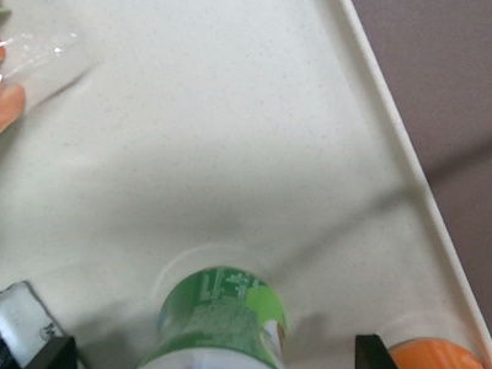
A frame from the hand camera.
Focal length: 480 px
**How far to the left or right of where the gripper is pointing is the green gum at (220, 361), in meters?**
right 0.003 meters

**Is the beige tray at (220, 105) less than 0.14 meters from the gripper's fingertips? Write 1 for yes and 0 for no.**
1

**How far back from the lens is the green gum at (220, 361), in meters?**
around 0.114 meters

